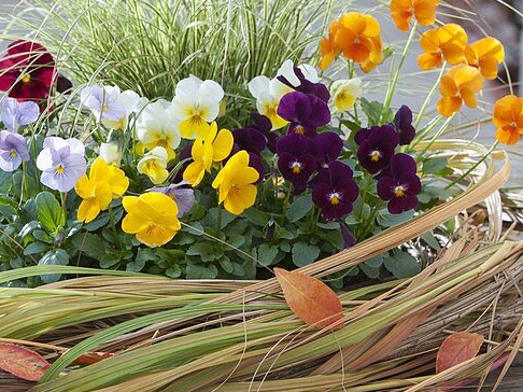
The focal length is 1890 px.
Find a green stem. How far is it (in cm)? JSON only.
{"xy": [397, 73], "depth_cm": 122.2}
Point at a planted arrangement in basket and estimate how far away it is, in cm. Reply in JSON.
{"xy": [208, 182], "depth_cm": 117.4}
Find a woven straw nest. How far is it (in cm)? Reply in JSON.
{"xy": [212, 320], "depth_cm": 109.4}
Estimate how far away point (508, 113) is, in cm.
114.9
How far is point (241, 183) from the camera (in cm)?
111.0
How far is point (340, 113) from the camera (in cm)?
120.9
